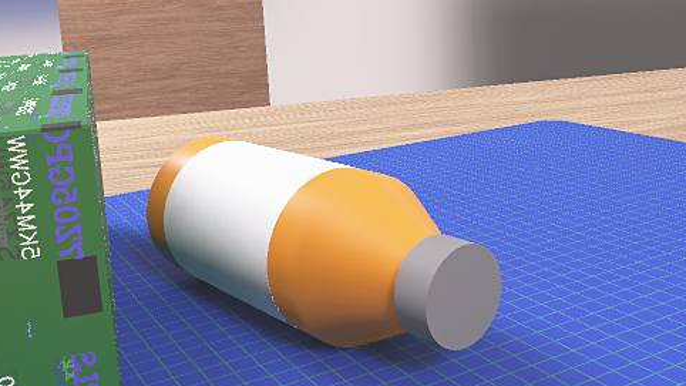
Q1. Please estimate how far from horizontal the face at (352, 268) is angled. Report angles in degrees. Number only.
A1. 73

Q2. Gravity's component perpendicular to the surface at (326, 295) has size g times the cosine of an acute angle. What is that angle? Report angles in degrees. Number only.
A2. 85

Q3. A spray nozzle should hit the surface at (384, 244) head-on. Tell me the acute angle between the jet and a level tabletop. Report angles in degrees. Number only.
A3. 45

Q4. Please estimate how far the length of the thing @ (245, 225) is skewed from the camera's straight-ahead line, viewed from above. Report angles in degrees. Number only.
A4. 37

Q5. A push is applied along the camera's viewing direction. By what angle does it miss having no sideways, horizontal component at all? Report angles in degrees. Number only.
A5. 75

